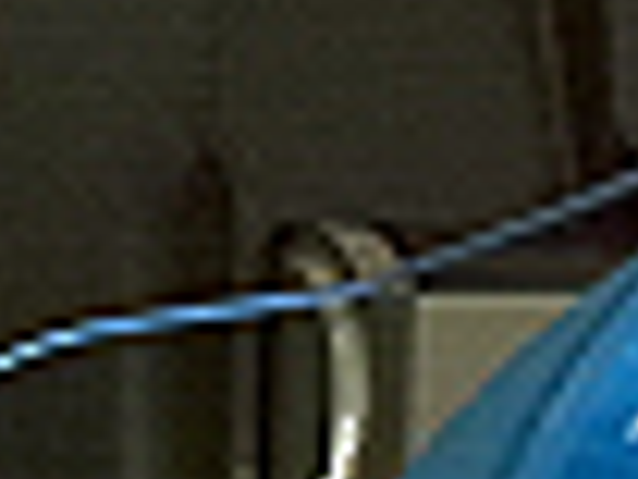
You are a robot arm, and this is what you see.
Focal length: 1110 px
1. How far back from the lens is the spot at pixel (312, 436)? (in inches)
13.8 inches from the camera.
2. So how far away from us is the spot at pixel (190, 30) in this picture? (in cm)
The depth is 43.3 centimetres.
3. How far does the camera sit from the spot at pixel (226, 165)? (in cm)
Estimated at 40.0 centimetres.
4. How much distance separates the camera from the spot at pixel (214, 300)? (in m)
The camera is 0.396 metres from the spot at pixel (214, 300).
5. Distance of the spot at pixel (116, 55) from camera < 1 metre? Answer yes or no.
yes
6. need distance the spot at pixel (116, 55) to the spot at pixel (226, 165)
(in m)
~0.063 metres
